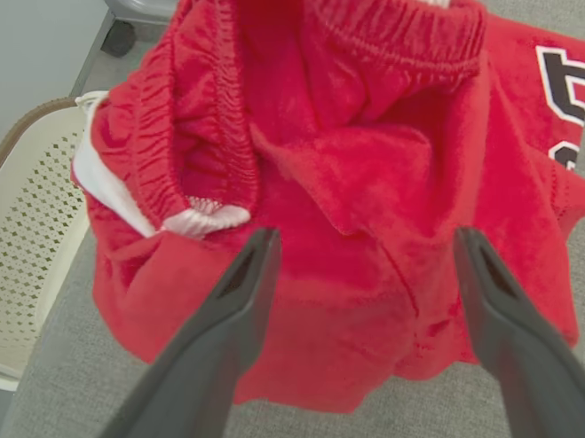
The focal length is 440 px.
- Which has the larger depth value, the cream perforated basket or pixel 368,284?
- The cream perforated basket.
